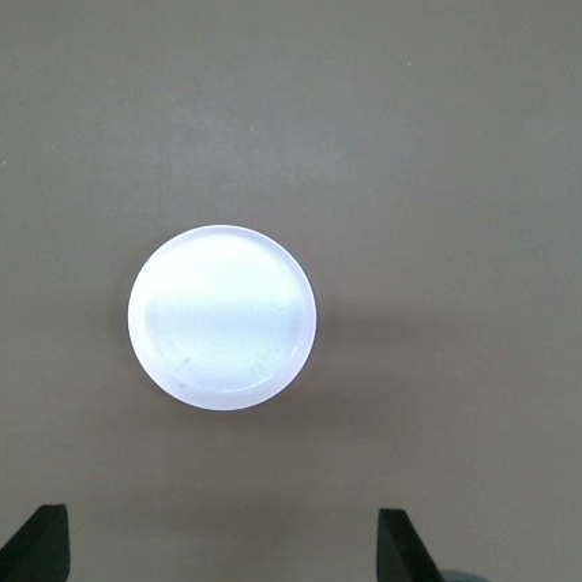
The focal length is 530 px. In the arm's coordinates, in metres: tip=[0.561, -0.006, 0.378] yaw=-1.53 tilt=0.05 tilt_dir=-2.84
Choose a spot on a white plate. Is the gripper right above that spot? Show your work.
White plate: pixel (221, 316)
Where the gripper would land: (243, 329)
Error right in the image ≈ -0.021 m
Error up in the image ≈ 0.013 m
Image right, in the arm's axes = (cos(yaw), sin(yaw)) = (cos(-1.53), sin(-1.53)) = (0.041, -0.999)
Image up, in the arm's axes = (-sin(yaw), cos(yaw)) = (0.999, 0.041)
Move = error right * image right + error up * image up = -0.021 * (0.041, -0.999) + 0.013 * (0.999, 0.041) = (0.012, 0.022) m
New position = tip + move = (0.561, -0.006) + (0.012, 0.022) = (0.573, 0.016) m
Length of the move = sqrt(0.012^2 + 0.022^2) = 0.025 m
Lined up (within 0.02 m)? 0.025 >= 0.02, so no
